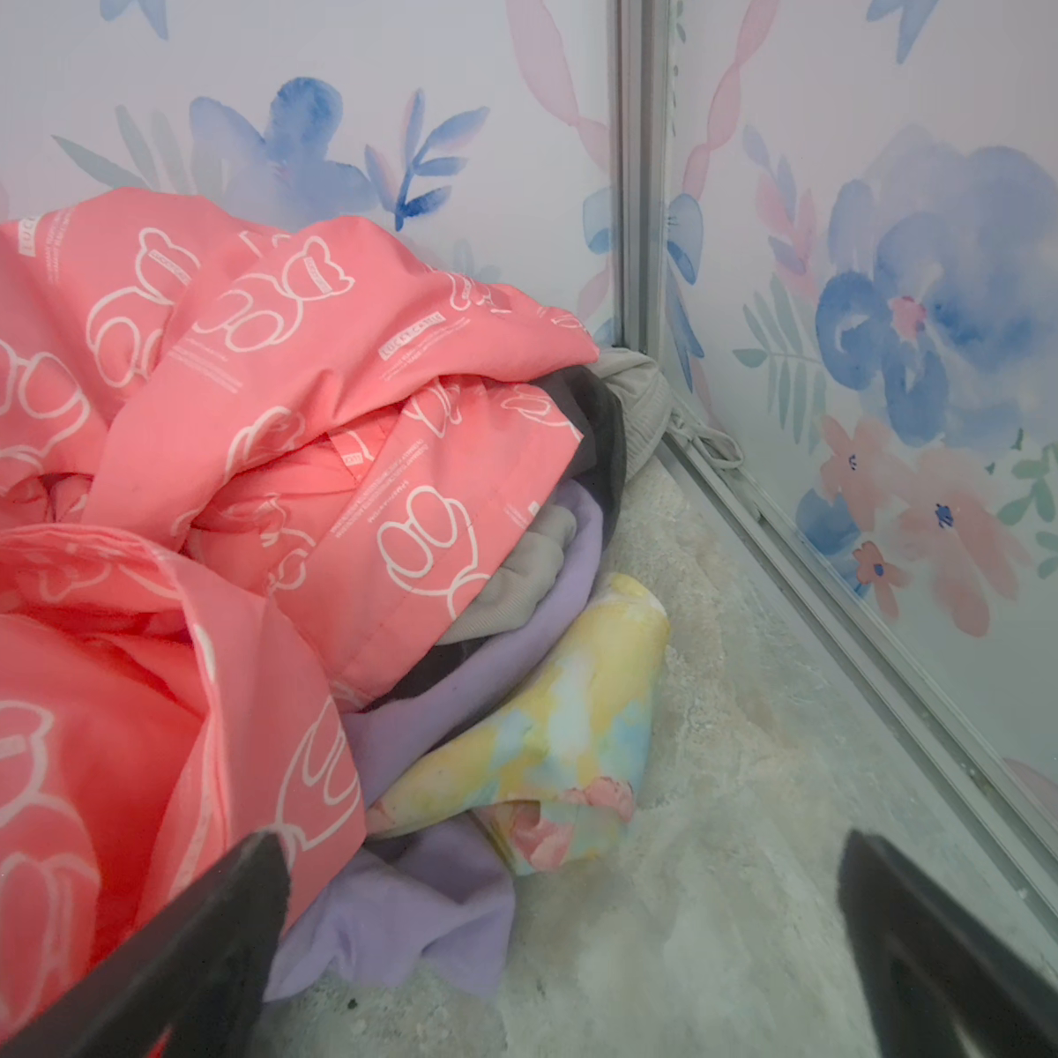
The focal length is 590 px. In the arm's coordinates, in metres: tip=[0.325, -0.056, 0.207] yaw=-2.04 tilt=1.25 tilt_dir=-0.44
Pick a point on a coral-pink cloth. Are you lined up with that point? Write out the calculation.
Coral-pink cloth: pixel (128, 512)
Spot straight below the gripper: (603, 1036)
Error right in the picture ≈ -0.152 m
Error up in the picture ≈ 0.119 m
Picture right, in the arm's axes = (cos(yaw), sin(yaw)) = (cos(-2.04), sin(-2.04)) = (-0.452, -0.892)
Picture up, in the arm's axes = (-sin(yaw), cos(yaw)) = (0.892, -0.452)
Move = error right · picture right + error up · picture up = -0.152 · (-0.452, -0.892) + 0.119 · (0.892, -0.452) = (0.175, 0.082) m
Goal = tip + move = (0.325, -0.056) + (0.175, 0.082) = (0.500, 0.026) m
Distance to move = √(0.175² + 0.082²) = 0.193 m
Lined up (within 0.02 m)? 0.193 ≥ 0.02, so no
